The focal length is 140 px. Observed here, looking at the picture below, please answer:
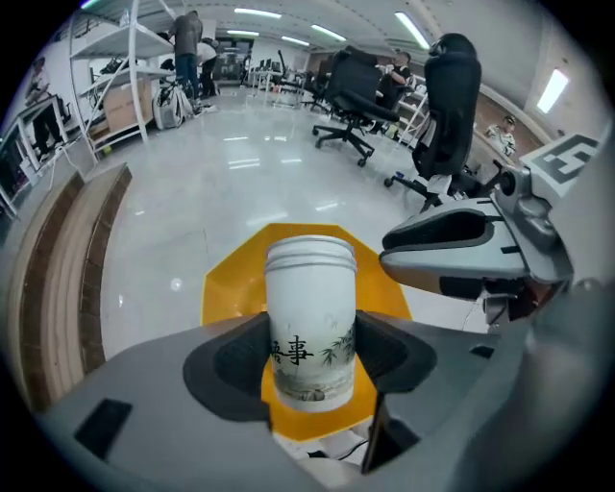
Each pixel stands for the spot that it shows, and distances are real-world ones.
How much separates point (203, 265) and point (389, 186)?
4.104 ft

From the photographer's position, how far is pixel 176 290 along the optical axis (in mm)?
315

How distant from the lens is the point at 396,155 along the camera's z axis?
1821 millimetres

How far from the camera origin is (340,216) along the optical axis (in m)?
0.645

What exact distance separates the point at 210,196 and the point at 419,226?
66.8 centimetres

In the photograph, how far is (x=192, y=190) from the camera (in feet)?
1.657

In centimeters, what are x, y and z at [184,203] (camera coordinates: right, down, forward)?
(-49.8, -16.8, 46.3)

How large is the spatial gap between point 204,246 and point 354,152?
142.5cm

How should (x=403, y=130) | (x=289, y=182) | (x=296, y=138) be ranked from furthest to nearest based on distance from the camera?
(x=403, y=130) → (x=296, y=138) → (x=289, y=182)

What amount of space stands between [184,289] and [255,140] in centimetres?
102.4

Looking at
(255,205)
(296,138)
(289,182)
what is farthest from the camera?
(296,138)

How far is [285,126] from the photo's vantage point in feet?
3.884

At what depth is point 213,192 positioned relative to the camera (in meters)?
0.528

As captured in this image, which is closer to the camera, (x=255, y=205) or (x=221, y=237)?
(x=221, y=237)

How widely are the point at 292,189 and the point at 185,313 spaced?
62.5cm

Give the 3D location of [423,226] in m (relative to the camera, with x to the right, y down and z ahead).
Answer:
(0.109, -0.018, 0.117)

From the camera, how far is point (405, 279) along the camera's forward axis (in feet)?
0.316

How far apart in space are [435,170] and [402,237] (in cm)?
87.5

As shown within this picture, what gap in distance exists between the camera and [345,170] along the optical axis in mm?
924

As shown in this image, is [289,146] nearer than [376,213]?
No

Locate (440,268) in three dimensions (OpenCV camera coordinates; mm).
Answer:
(84, 15, 73)

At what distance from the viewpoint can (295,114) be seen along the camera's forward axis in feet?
5.226

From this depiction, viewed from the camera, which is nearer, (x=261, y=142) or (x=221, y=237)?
(x=221, y=237)
